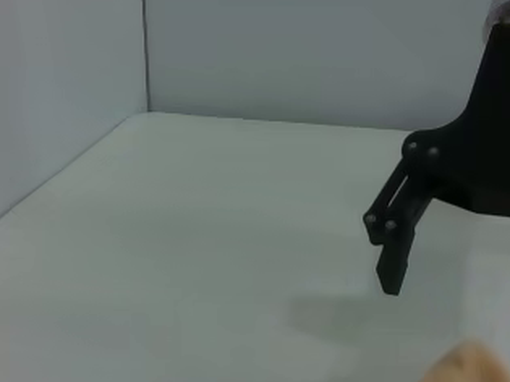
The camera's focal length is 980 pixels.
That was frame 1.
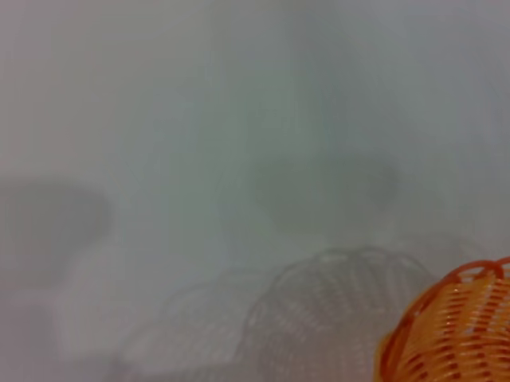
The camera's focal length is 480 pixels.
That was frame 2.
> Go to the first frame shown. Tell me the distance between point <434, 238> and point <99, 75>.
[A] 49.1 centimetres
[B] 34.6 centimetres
B
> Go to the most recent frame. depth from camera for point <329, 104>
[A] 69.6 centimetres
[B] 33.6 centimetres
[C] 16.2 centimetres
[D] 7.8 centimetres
B
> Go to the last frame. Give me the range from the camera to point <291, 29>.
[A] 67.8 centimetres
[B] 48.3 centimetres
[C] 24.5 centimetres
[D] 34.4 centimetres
D
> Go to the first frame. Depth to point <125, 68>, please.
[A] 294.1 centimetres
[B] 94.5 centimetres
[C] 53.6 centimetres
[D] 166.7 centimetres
B
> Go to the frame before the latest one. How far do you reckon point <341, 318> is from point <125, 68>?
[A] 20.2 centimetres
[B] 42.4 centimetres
B
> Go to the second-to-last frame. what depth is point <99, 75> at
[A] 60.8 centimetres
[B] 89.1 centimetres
B
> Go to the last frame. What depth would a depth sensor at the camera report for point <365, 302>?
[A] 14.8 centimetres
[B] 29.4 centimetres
B
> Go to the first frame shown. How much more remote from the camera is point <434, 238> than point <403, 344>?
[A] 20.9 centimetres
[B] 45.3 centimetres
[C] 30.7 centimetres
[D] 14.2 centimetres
D
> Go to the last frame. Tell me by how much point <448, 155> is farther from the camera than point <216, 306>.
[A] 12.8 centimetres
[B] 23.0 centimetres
A
